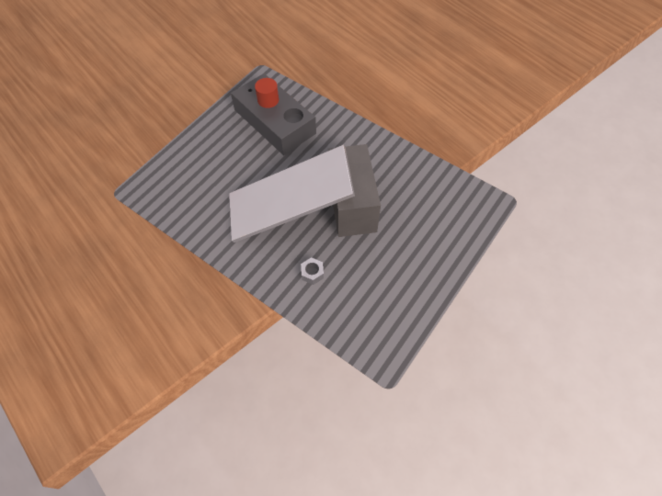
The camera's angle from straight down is 29 deg.
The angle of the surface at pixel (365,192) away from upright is 90 deg.
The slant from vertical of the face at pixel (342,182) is 65 deg.
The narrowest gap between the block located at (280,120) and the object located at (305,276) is 0.128 meters.
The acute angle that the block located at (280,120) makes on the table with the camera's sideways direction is 49 deg.
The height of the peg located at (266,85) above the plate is 0.019 meters.
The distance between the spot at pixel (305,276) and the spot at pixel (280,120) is 0.170 meters.
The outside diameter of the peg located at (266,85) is 0.022 meters.
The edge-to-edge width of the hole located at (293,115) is 0.020 meters.
